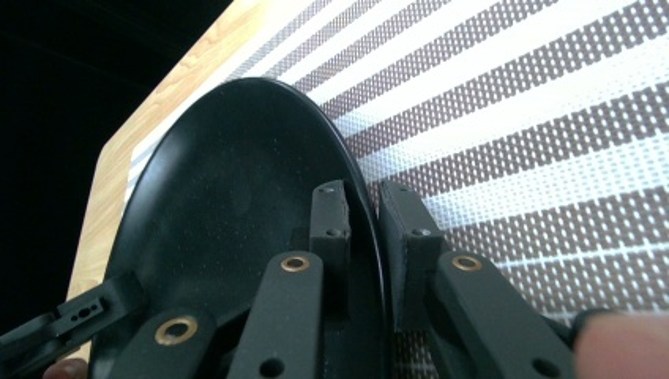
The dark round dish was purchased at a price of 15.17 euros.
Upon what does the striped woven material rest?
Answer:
A light wooden surface
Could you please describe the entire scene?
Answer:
A dark, glossy, round dish is tilted in view, with its rim between the two jaws of a black gripper. Beneath it is a woven mat with white and greyish-brown stripes, lying on a light wooden surface. The area beyond the edge of that surface is very dark.
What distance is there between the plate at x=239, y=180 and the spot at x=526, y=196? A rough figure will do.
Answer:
13 cm
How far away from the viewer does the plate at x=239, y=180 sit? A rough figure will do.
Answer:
17 cm
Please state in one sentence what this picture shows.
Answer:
A black gripper has its jaws on either side of the rim of a dark, round dish above a striped woven mat.
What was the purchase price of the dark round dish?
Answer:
15.17 euros
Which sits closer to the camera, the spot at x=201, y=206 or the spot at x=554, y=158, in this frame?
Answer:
the spot at x=554, y=158
